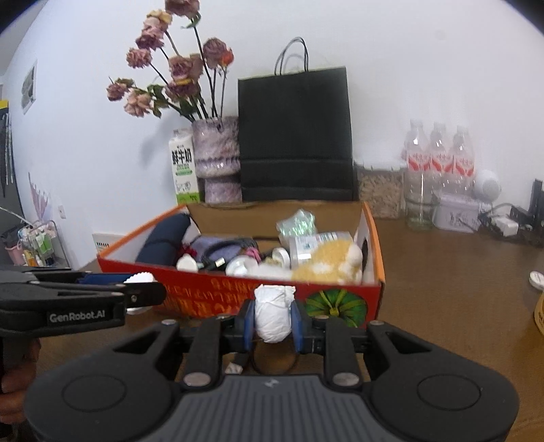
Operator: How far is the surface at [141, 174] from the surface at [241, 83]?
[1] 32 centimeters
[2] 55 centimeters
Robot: 2
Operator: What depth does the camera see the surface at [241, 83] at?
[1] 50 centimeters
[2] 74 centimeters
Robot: 1
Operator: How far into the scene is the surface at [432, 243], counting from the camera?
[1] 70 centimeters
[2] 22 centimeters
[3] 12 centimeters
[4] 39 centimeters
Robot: 4
